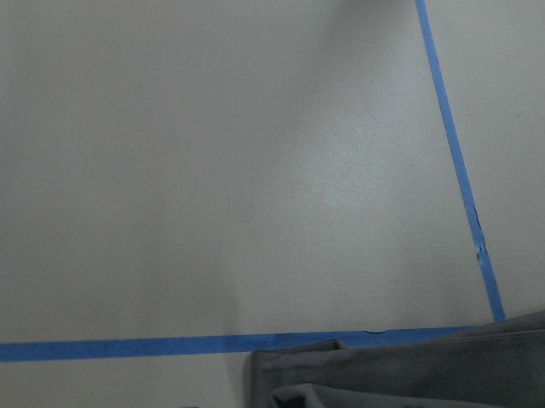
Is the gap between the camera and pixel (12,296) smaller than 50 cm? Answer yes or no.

yes

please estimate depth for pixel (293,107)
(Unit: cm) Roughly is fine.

32

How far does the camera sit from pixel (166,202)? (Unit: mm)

268

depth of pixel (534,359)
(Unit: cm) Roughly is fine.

27

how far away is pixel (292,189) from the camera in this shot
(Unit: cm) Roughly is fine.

29

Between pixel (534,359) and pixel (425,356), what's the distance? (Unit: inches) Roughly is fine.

3

